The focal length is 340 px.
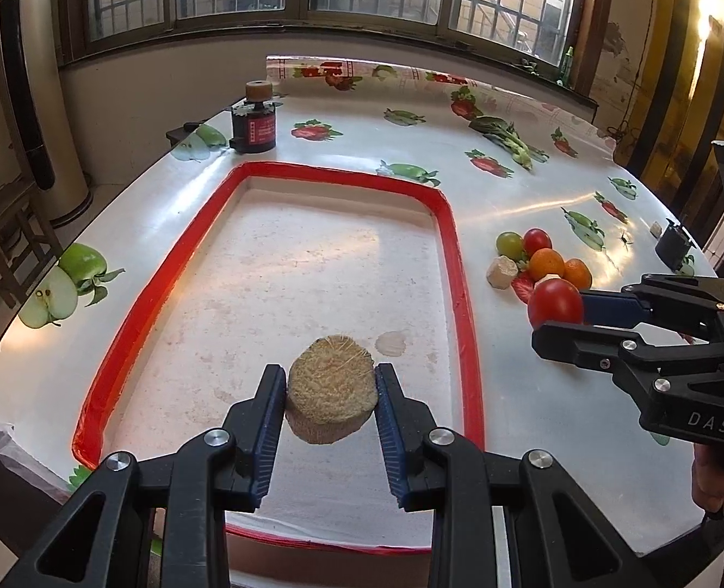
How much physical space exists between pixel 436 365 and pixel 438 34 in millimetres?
1479

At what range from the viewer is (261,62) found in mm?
1147

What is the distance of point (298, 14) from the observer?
1.072 meters

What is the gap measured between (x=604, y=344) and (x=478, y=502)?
0.105 m

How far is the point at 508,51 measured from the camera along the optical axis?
109.7 centimetres

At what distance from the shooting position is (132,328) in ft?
0.545

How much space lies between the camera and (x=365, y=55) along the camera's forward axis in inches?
44.31

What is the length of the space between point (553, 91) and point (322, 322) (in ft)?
5.111

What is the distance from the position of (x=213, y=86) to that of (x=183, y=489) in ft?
5.410

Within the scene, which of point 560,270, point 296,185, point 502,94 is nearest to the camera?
point 560,270

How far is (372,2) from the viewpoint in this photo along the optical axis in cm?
109.1

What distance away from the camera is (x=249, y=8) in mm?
1089

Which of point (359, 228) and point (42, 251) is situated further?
point (42, 251)

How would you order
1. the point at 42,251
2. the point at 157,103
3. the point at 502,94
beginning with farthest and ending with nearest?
the point at 157,103
the point at 42,251
the point at 502,94

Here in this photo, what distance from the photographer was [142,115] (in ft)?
4.178

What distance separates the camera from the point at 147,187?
28.2 centimetres

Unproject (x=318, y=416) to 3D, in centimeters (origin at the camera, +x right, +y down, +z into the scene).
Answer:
(-1.4, 4.0, 10.3)

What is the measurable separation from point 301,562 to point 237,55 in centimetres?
161.0

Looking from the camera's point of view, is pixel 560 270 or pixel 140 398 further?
pixel 560 270

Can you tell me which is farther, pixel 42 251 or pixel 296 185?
pixel 42 251

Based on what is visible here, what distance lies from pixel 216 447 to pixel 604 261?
1.467 feet

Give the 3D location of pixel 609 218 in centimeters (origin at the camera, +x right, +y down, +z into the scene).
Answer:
(41.9, -12.0, 43.9)

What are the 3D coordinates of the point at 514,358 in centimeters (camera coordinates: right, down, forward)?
(11.4, 4.8, 22.9)
